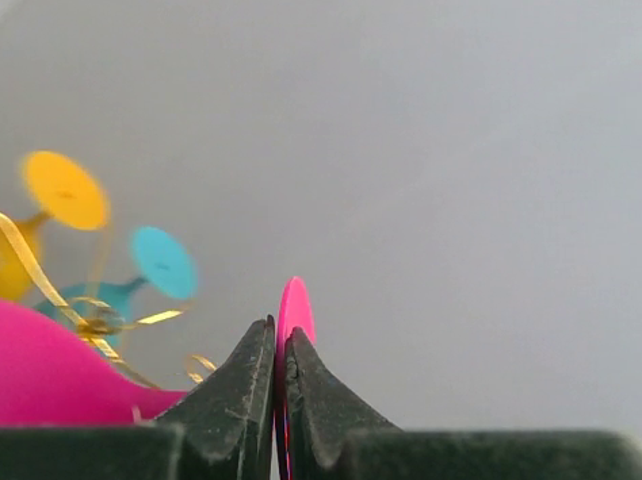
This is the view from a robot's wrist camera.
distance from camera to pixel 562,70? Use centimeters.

53.2 cm

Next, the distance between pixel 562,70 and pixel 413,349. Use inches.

14.3 in

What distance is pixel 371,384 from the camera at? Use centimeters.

72.1 cm

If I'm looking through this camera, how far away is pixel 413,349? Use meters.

0.694 m

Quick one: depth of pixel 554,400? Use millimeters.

736 mm

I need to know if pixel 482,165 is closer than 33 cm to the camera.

no

